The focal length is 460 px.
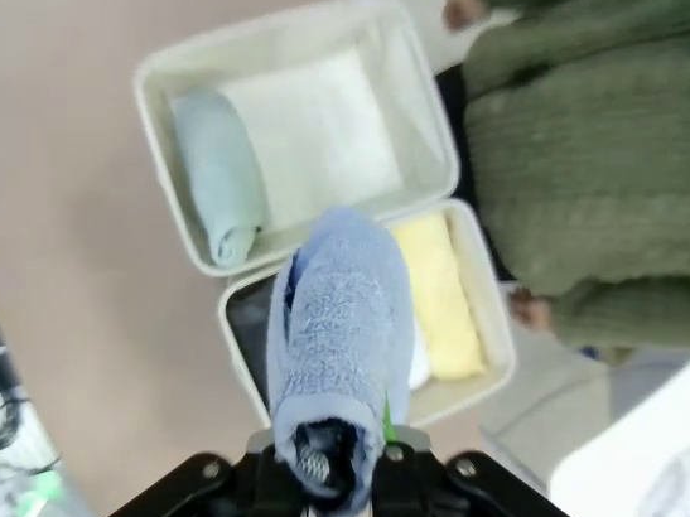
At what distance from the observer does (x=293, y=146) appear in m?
0.547

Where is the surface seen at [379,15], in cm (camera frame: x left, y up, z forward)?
(-3.8, 26.2, 44.7)

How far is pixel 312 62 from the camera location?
53.8 centimetres

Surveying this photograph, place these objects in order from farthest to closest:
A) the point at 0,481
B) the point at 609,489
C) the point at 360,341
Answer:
the point at 609,489 > the point at 0,481 > the point at 360,341

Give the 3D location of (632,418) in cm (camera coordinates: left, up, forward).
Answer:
(-59.9, -32.1, 77.7)

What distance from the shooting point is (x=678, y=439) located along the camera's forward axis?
83.5cm

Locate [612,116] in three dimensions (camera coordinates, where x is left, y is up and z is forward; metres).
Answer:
(-0.244, 0.131, 0.356)

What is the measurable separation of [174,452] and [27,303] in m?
0.282

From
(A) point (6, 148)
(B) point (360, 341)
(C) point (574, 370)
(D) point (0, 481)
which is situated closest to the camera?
(B) point (360, 341)

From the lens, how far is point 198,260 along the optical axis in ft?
1.332

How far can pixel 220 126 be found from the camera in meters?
0.450

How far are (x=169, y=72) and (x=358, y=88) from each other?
9.42 inches

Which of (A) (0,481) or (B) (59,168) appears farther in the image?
(A) (0,481)

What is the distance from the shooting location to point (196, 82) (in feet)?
1.552

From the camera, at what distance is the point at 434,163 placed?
0.485 metres

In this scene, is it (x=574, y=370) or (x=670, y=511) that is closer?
(x=670, y=511)

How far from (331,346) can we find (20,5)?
0.662 metres

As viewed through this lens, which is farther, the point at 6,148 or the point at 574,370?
the point at 574,370

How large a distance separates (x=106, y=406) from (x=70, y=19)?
0.518 meters

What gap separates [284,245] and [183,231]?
0.102m

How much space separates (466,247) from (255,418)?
346 millimetres

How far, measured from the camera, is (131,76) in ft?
1.633

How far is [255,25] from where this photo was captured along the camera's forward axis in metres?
0.395
